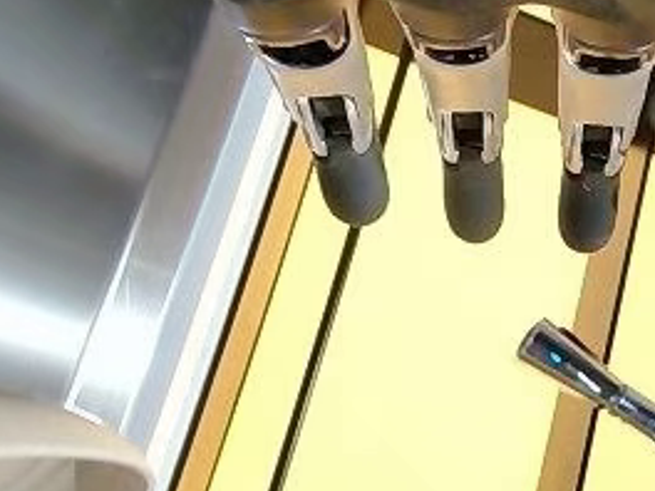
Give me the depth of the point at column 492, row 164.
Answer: 19.0 centimetres
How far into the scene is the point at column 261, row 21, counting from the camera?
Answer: 12.3 centimetres
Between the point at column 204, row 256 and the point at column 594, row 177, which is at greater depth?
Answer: the point at column 204, row 256
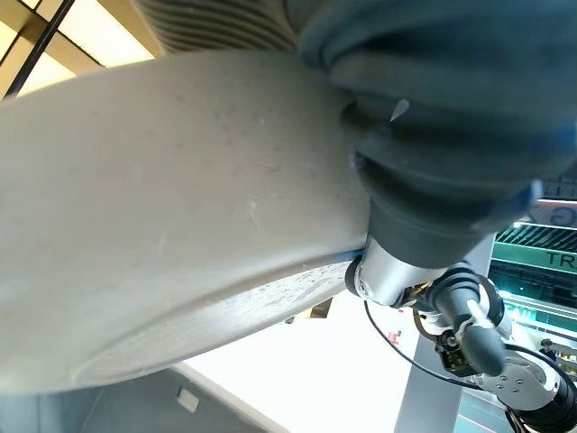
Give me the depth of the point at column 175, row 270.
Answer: 8.6 centimetres
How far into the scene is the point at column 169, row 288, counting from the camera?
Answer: 8.9 centimetres
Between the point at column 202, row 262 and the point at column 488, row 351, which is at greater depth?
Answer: the point at column 488, row 351
